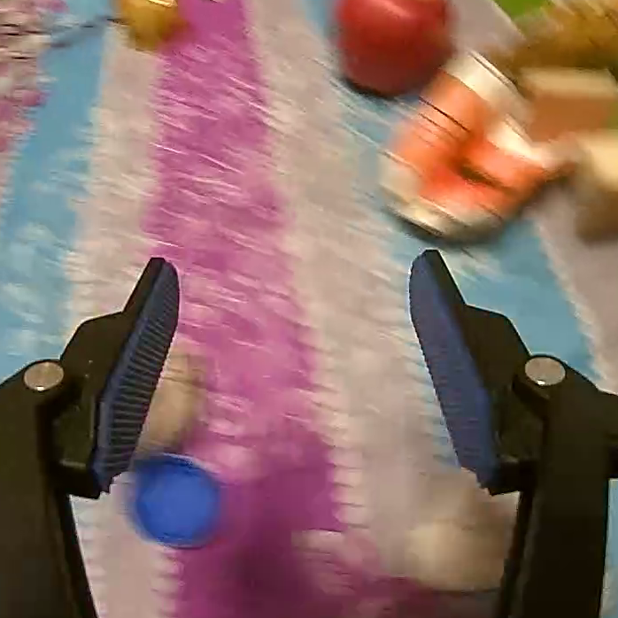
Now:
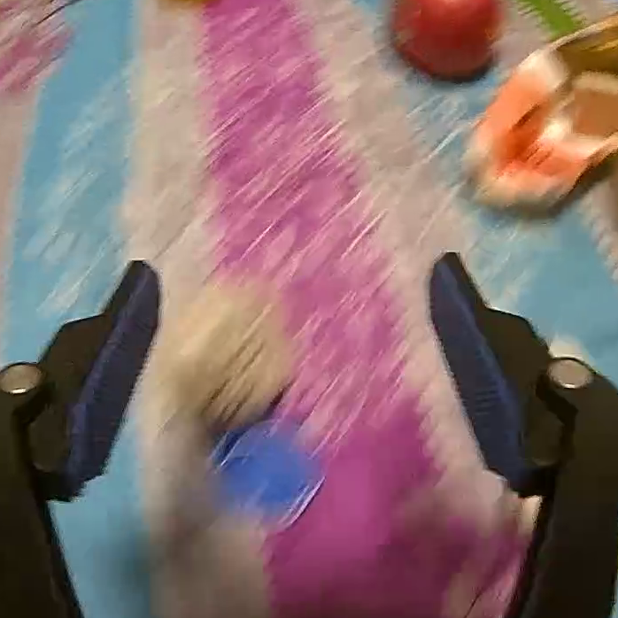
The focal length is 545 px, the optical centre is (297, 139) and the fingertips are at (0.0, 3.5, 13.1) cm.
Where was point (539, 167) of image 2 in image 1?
[481, 184]
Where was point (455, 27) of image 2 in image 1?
[397, 38]
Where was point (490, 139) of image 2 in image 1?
[424, 158]
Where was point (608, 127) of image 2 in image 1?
[564, 131]
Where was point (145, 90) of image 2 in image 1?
[108, 137]
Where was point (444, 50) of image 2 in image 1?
[388, 64]
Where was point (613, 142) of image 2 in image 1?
[568, 148]
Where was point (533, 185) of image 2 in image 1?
[474, 204]
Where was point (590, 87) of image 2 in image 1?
[542, 87]
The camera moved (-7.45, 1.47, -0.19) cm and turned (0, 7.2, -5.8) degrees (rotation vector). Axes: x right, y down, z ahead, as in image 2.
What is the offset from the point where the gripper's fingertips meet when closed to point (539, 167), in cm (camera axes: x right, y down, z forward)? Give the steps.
Match in image 1: (481, 184)
Lens distortion: too large to triangulate
Estimated depth ≈ 26.0 cm
Right of the camera ≈ 12.4 cm
Down from the camera ≈ 1.5 cm
From the fingertips = (right, down, depth) − fingertips = (12.4, 1.5, 26.0) − (0.0, 3.5, 13.1) = (12.4, -2.0, 12.9) cm
Between the fingers? no
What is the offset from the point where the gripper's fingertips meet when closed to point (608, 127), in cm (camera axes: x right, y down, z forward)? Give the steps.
Match in image 1: (564, 131)
Lens distortion: too large to triangulate
Estimated depth ≈ 27.5 cm
Right of the camera ≈ 17.8 cm
Down from the camera ≈ -0.7 cm
From the fingertips = (right, down, depth) − fingertips = (17.8, -0.7, 27.5) − (0.0, 3.5, 13.1) = (17.8, -4.2, 14.4) cm
Between the fingers? no
